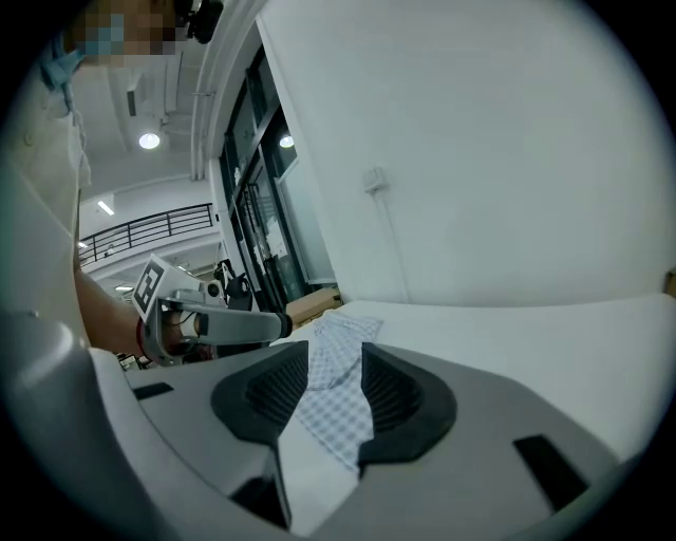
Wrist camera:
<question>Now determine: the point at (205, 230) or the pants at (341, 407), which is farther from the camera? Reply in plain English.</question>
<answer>It would be the point at (205, 230).</answer>
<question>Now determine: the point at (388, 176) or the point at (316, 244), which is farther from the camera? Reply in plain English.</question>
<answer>It would be the point at (316, 244).</answer>
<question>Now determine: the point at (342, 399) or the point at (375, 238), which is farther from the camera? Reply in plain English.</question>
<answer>It would be the point at (375, 238).</answer>
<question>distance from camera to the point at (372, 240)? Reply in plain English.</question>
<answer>67.4 cm.</answer>
